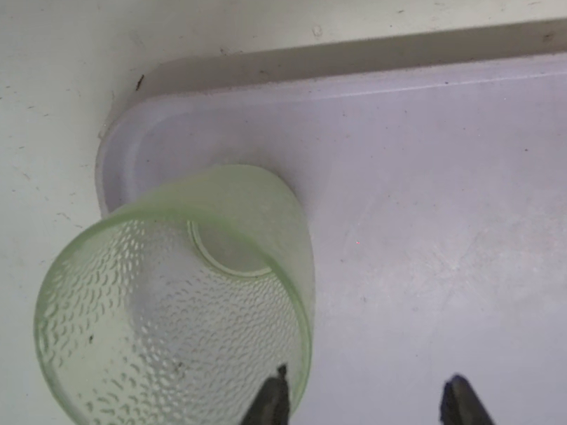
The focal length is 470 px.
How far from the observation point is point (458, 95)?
175 mm

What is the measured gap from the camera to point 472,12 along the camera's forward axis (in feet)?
0.542

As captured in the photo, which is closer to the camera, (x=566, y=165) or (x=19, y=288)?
(x=566, y=165)

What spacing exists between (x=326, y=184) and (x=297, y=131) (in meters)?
0.024

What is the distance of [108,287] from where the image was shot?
0.162 meters

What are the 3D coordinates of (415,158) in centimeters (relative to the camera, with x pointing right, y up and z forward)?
(5.5, 2.1, 18.7)

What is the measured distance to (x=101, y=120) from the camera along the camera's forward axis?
20.9cm

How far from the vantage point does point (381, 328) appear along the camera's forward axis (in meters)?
0.217

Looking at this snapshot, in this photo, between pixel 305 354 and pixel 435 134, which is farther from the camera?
pixel 435 134

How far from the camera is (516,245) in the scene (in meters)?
0.193

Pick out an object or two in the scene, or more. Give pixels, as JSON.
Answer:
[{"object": "pale green glass", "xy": [173, 317]}]

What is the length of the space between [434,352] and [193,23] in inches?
6.62

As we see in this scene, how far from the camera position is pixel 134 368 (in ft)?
0.561

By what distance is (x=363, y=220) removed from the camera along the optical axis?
0.657ft

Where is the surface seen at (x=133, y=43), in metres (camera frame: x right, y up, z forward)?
(-0.058, 0.064, 0.194)

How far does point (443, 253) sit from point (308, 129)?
7.6cm

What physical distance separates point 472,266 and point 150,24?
0.163 metres

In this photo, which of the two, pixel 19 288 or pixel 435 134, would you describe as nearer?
pixel 435 134
